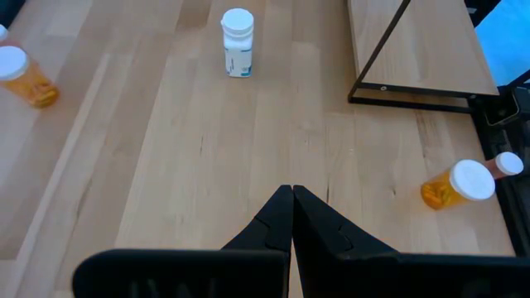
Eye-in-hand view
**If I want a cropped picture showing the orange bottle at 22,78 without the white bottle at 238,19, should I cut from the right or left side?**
right

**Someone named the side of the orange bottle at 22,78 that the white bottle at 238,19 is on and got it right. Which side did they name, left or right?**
right

